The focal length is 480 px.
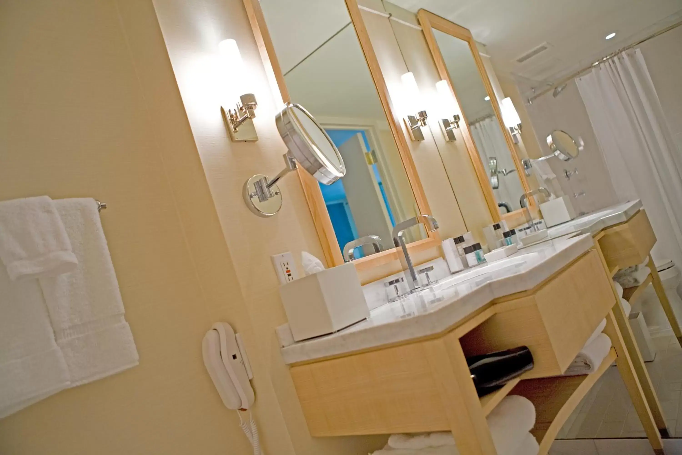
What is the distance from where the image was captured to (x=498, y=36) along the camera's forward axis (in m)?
3.20

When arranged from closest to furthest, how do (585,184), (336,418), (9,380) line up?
(9,380) < (336,418) < (585,184)

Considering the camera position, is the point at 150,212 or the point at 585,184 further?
the point at 585,184

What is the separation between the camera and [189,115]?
45.6 inches

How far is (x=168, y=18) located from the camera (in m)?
1.22

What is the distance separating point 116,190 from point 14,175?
0.67 ft

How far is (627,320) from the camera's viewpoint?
1.66 m

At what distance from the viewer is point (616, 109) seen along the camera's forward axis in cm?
365

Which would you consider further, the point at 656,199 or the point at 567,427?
the point at 656,199

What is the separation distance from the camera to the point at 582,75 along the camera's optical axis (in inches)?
150

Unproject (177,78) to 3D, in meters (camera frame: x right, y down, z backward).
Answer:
(-0.40, -0.36, -1.17)

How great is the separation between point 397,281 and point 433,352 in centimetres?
65

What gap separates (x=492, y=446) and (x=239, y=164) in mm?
854

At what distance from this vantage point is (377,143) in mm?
1817

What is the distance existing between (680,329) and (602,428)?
107 cm

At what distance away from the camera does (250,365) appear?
44.3 inches

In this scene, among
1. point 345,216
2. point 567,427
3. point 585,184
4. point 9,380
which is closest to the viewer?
point 9,380

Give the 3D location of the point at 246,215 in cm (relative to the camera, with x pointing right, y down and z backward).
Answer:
(-24, -3, -119)

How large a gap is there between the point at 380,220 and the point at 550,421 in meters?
0.80

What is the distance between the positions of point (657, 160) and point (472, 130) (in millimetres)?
1799

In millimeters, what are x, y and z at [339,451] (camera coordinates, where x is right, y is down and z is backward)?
(-5, 550, -1172)

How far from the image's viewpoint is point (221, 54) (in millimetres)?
1271
